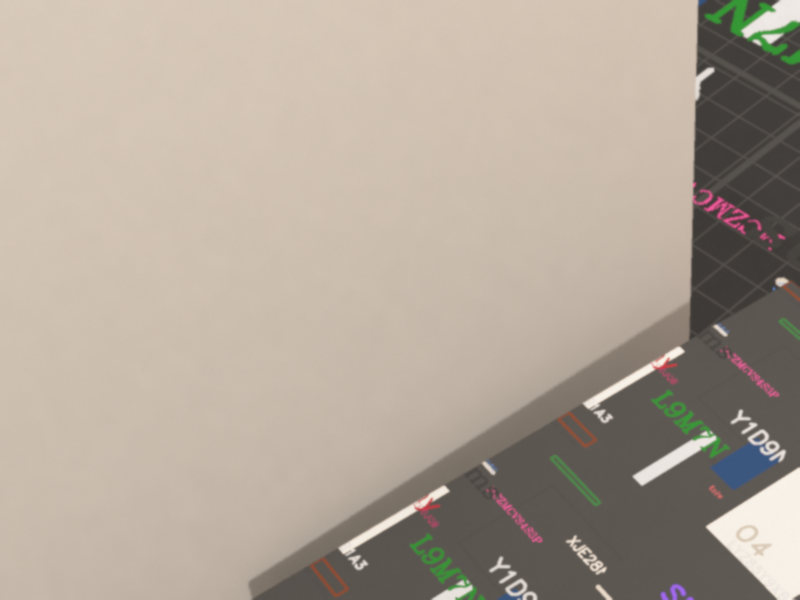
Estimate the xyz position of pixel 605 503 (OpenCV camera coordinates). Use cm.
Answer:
(5.1, 5.1, 49.4)

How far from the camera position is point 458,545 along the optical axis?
490 mm

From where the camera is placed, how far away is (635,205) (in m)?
0.515

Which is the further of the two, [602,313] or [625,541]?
[602,313]

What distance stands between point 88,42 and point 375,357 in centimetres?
13.9

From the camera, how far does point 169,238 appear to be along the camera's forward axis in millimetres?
409

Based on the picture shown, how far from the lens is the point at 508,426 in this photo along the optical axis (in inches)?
21.10

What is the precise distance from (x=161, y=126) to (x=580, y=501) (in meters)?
0.163

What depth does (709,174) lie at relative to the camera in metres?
0.664

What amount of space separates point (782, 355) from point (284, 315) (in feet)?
0.482

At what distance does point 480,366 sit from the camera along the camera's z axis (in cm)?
51.1

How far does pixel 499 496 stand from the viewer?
499 millimetres

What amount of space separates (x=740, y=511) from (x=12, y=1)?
0.231 meters

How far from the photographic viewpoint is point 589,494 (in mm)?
496

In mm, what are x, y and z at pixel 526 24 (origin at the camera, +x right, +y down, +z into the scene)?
(28, -62, 445)

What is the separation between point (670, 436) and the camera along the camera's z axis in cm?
50.7

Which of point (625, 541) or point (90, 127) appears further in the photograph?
point (625, 541)

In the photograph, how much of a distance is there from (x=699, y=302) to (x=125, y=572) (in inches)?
9.28

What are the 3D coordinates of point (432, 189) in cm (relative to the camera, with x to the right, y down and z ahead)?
(0.7, -2.5, 45.7)

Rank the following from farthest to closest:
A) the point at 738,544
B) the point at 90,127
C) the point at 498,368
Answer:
the point at 498,368
the point at 738,544
the point at 90,127

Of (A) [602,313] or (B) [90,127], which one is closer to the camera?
(B) [90,127]

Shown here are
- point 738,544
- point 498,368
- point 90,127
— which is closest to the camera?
point 90,127

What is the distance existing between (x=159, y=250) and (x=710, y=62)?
0.342 metres
